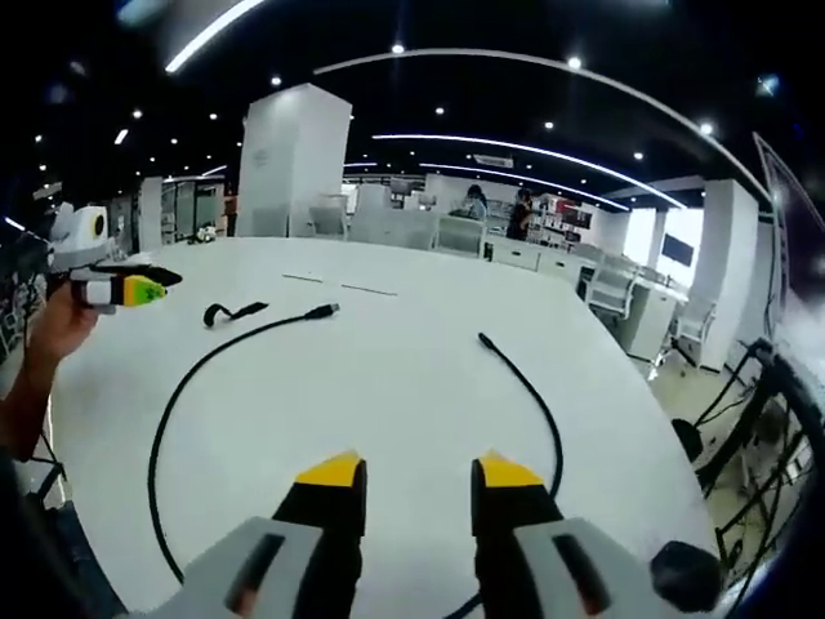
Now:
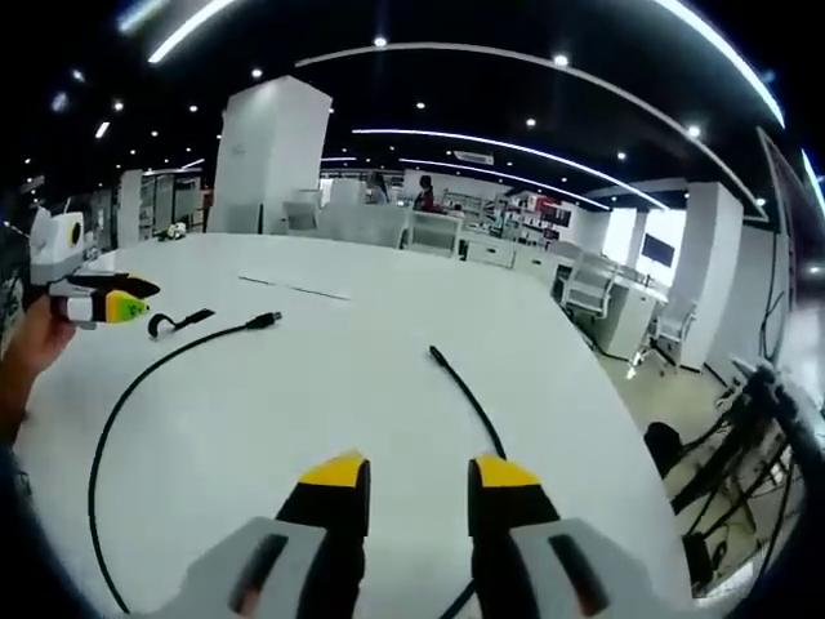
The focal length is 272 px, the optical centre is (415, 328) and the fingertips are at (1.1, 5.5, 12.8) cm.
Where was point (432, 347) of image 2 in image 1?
[481, 334]
